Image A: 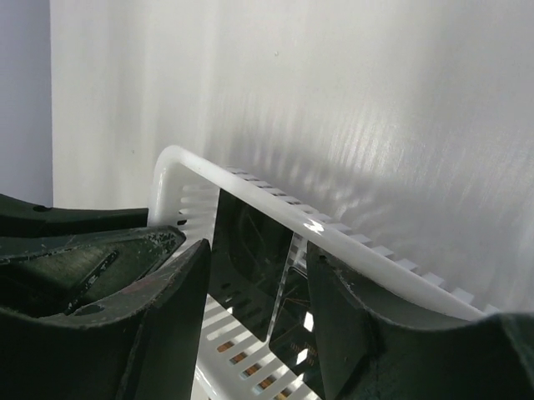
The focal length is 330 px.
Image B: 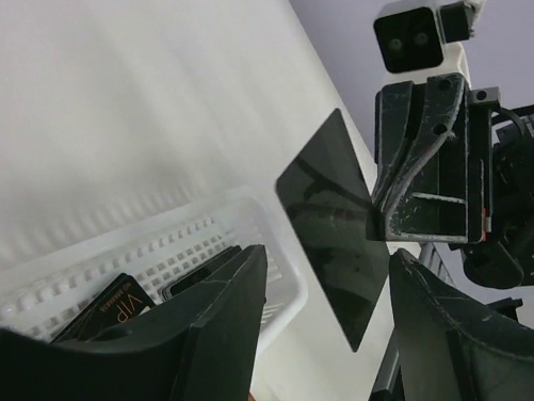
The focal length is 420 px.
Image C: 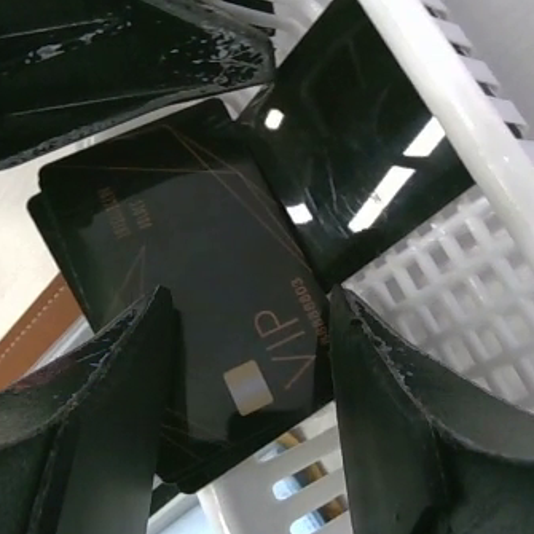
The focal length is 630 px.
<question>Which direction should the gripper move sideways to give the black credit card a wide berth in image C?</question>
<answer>right</answer>
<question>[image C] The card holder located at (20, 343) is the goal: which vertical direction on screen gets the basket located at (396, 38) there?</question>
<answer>down</answer>
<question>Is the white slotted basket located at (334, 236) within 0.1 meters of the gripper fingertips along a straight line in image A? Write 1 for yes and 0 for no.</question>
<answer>1</answer>
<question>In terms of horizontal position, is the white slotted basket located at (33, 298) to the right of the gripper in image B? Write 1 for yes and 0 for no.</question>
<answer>0</answer>
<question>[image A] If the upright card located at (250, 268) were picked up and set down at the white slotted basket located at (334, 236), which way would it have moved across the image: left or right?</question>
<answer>right</answer>
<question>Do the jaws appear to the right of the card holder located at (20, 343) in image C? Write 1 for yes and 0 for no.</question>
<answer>1</answer>
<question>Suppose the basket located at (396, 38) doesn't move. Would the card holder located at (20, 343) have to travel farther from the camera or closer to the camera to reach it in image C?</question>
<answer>closer</answer>
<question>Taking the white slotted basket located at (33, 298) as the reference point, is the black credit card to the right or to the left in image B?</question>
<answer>right</answer>
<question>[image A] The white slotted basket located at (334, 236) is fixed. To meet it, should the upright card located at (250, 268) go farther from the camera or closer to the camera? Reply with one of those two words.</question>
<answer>closer</answer>
